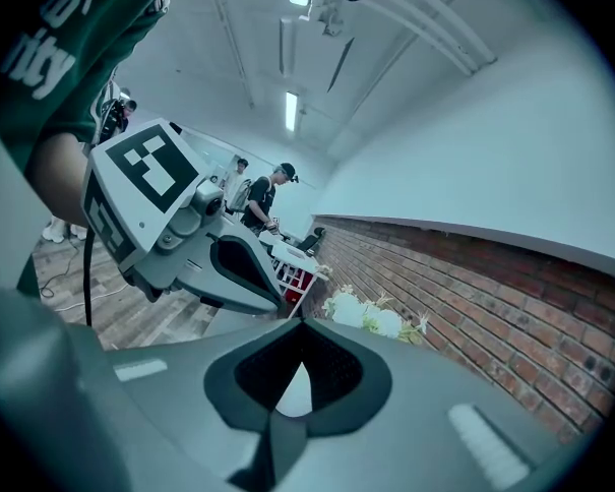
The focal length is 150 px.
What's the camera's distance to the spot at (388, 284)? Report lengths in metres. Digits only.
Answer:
0.89
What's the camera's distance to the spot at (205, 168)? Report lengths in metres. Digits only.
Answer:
0.10
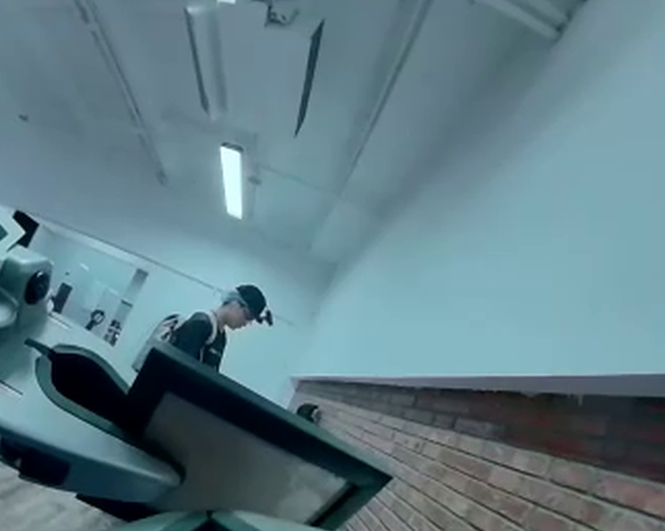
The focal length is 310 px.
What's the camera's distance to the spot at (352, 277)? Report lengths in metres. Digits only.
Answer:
3.22
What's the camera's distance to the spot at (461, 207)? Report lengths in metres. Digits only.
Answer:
1.57
